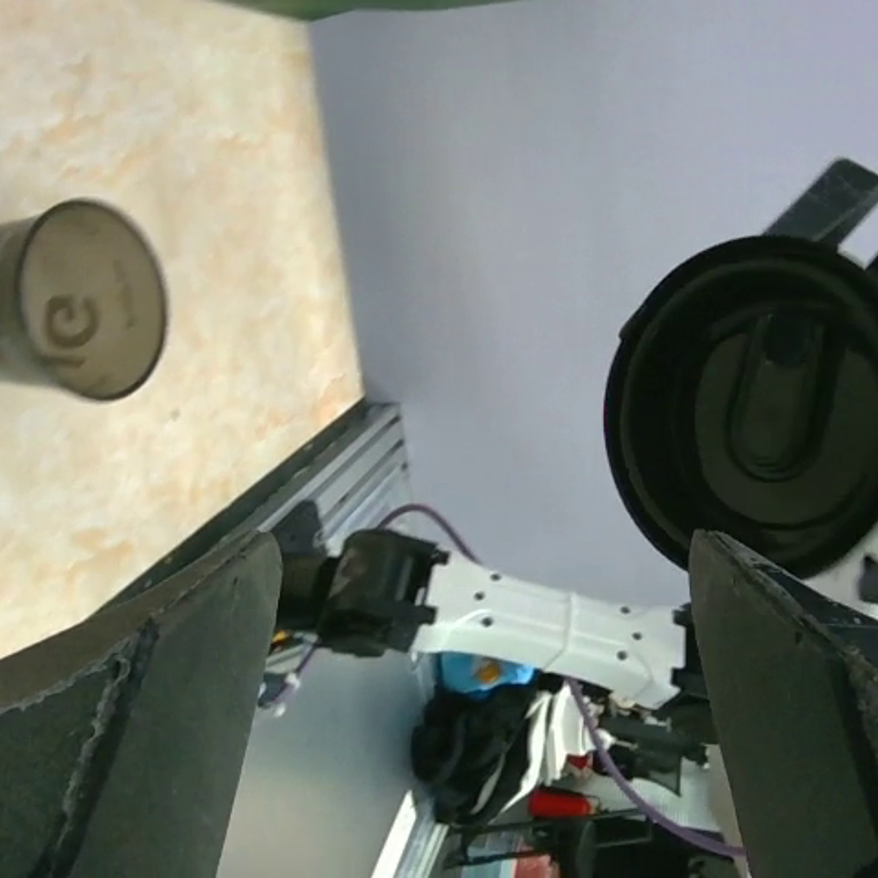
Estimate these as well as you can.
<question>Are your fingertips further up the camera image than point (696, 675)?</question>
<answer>Yes.</answer>
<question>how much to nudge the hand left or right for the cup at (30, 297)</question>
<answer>About 18.2 cm to the left, I think.</answer>
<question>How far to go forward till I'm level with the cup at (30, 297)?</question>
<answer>About 16.6 cm along the axis.</answer>
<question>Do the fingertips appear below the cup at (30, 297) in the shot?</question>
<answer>Yes.</answer>
